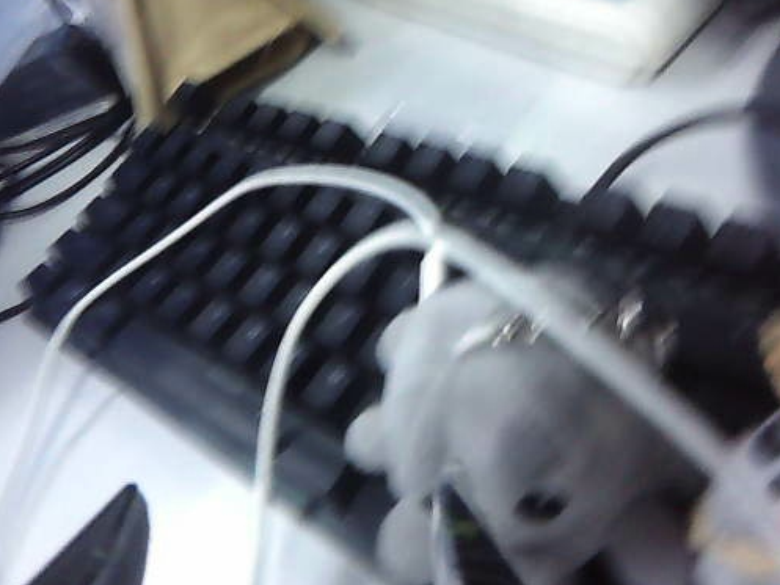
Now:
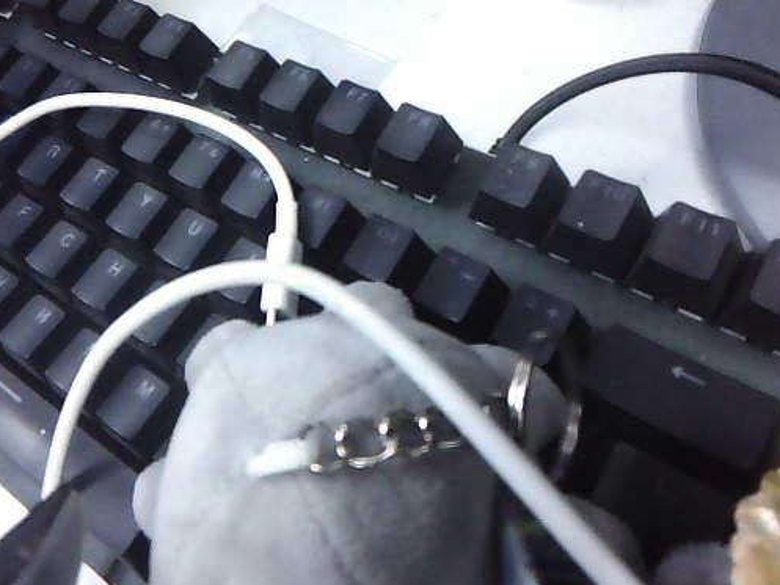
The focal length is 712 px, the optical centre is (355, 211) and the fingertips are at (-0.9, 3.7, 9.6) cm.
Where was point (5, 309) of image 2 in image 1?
[224, 331]
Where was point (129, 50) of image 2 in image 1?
[301, 148]
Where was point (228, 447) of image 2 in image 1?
[436, 344]
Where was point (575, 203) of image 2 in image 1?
[649, 228]
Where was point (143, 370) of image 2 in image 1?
[333, 365]
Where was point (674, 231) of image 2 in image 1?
[724, 240]
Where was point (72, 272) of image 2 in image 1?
[274, 300]
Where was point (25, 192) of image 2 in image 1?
[233, 249]
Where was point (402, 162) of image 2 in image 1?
[516, 206]
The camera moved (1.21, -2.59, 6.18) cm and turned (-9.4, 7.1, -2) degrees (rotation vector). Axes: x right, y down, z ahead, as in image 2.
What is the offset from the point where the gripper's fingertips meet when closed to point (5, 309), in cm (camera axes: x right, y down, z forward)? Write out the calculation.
In image 1: (224, 331)
Lens distortion: small
Without the rotation = (224, 331) rotated by (9.4, -7.1, 2) degrees = (130, 209)
Shift in x = 130 - 5 = 125 px
Pixels from centre = 130 - 355 = -225 px
Depth = (focal length * move right - pixels from centre * move ahead) / shift = (712 * 1.21 - (-225) * 6.18) / 125 = (861.52 - (-1390.5)) / 125 = 2252.02 / 125 = 18.0 cm
Right of the camera = (x - centre x) * depth / focal length = (5 - 355) * 18.0 / 712 = -8.8 cm
Down from the camera = (y - centre y) * depth / focal length = (309 - 211) * 18.0 / 712 = 2.5 cm
Offset = (right, down, depth) - fingertips = (-8.8, 2.5, 18.0) - (-0.9, 3.7, 9.6) = (-7.9, -1.2, 8.4) cm
Between the fingers? no
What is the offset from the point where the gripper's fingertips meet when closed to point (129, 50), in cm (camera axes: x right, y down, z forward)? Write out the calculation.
In image 1: (301, 148)
Lens distortion: small
Without the rotation = (301, 148) rotated by (9.4, -7.1, 2) degrees = (212, 22)
Shift in x = 212 - 129 = 83 px
Pixels from centre = 212 - 355 = -143 px
Depth = (focal length * move right - pixels from centre * move ahead) / shift = (712 * 1.21 - (-143) * 6.18) / 83 = (861.52 - (-883.74)) / 83 = 1745.26 / 83 = 21.0 cm
Right of the camera = (x - centre x) * depth / focal length = (129 - 355) * 21.0 / 712 = -6.7 cm
Down from the camera = (y - centre y) * depth / focal length = (50 - 211) * 21.0 / 712 = -4.7 cm
Offset = (right, down, depth) - fingertips = (-6.7, -4.7, 21.0) - (-0.9, 3.7, 9.6) = (-5.8, -8.4, 11.4) cm
Between the fingers? no
